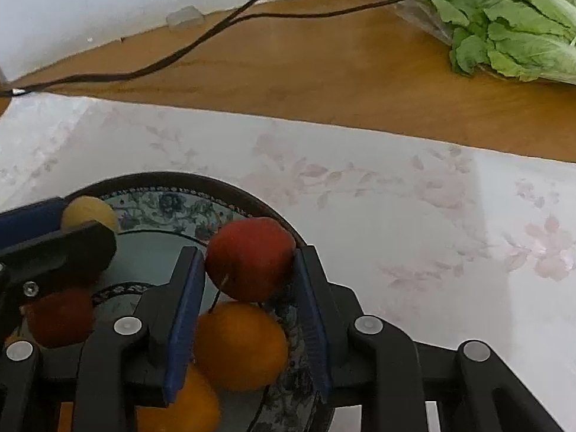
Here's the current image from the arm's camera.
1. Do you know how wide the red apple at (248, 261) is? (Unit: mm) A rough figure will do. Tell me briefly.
Close to 30 mm.
